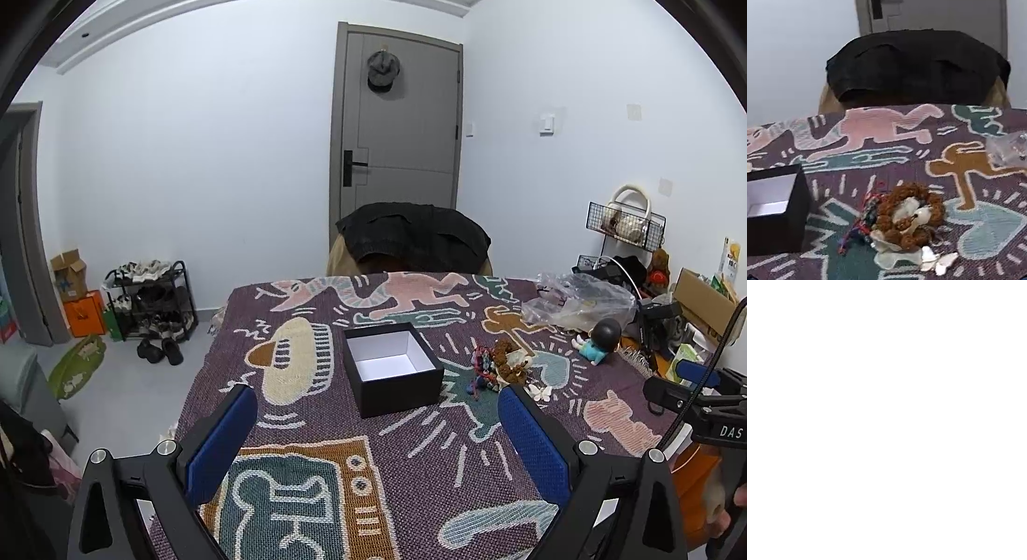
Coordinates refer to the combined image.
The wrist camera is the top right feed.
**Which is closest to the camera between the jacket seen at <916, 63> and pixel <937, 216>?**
pixel <937, 216>

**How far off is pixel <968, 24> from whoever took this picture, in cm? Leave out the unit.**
175.4

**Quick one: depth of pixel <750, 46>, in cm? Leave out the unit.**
175.2

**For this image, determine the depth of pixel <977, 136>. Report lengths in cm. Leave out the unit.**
57.4

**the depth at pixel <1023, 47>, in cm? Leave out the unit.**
156.0

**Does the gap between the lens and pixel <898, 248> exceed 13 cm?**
yes

